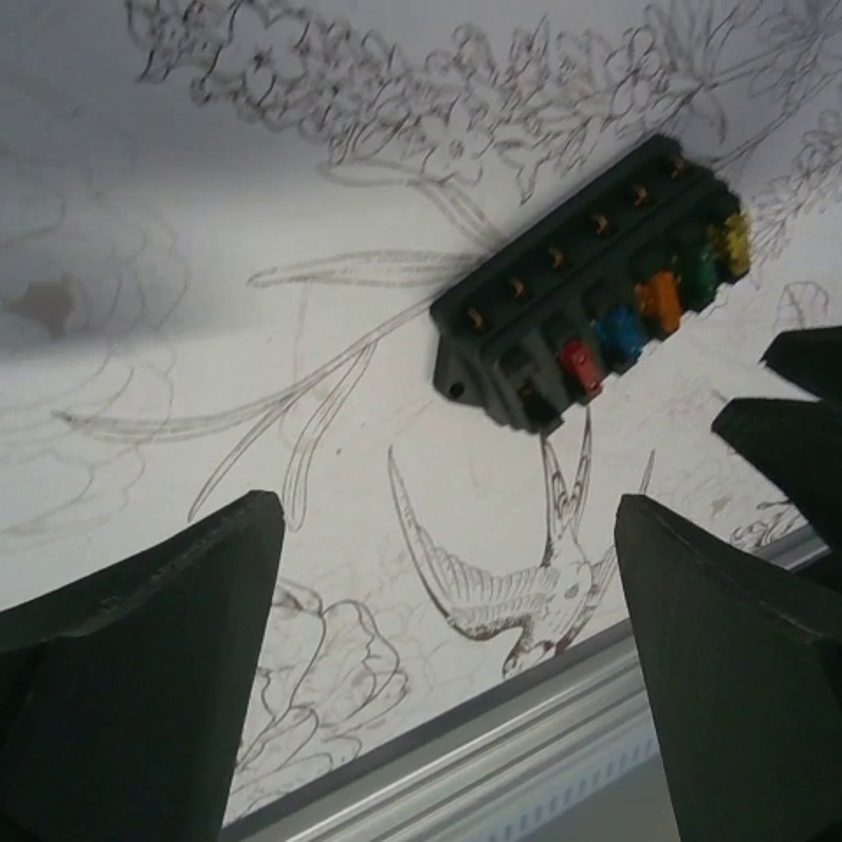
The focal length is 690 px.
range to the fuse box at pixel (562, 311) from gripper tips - 7.4 centimeters
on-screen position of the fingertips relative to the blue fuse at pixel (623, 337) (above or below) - below
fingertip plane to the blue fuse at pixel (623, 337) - 6.5 centimeters
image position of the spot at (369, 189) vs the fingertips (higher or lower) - higher
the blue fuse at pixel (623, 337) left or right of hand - right
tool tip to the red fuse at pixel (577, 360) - 7.2 centimeters
